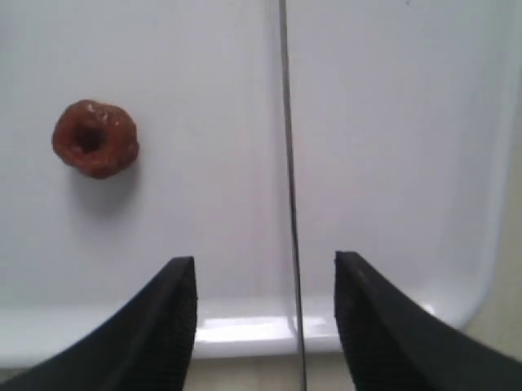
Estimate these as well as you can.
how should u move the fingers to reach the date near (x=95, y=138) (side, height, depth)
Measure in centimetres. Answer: left by 5.2, up by 3.9, forward by 2.0
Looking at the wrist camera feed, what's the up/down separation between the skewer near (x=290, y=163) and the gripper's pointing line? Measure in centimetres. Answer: up by 2.4
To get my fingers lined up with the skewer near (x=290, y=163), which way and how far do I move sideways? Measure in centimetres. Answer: right by 1.0
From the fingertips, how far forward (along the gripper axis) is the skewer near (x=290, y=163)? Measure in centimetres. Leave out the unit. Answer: 4.1
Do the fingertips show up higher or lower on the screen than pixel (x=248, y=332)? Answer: higher
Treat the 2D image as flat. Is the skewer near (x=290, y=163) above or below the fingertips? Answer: above
